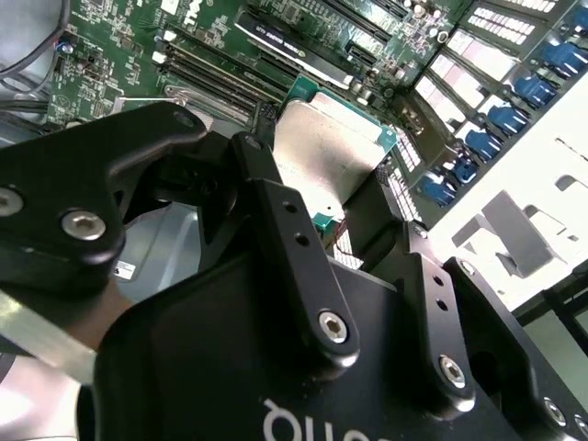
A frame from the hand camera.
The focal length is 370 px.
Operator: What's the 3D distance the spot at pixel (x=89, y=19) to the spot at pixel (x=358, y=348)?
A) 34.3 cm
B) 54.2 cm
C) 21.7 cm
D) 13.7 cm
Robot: A
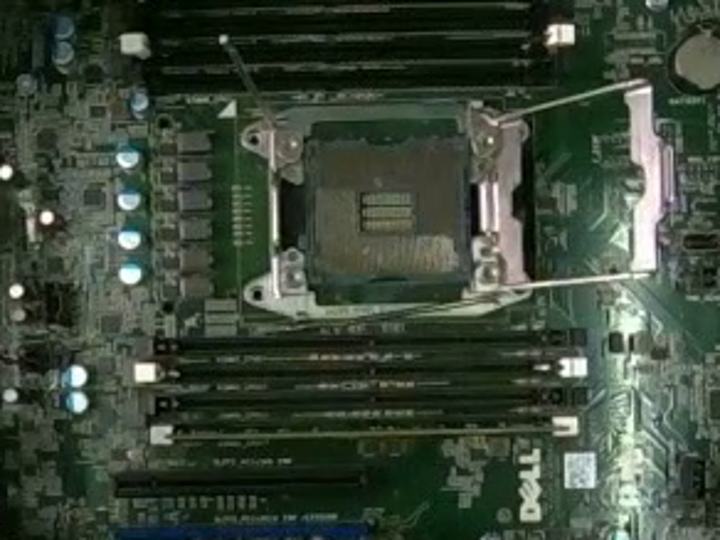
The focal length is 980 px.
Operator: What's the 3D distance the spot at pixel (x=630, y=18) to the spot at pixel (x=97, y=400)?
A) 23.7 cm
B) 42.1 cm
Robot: A
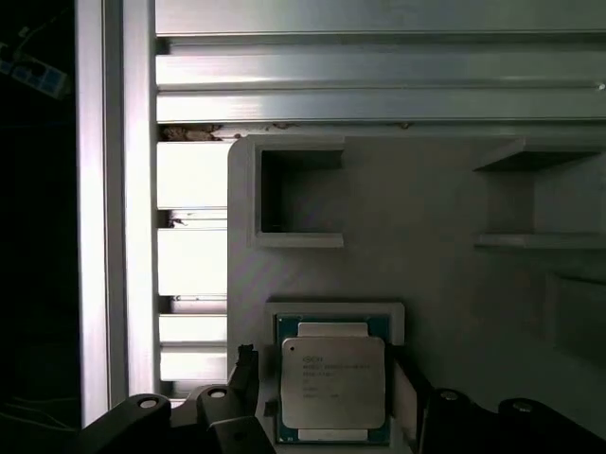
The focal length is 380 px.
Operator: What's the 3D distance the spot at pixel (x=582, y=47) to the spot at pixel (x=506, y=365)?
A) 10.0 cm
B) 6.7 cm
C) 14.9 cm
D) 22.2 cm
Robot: C
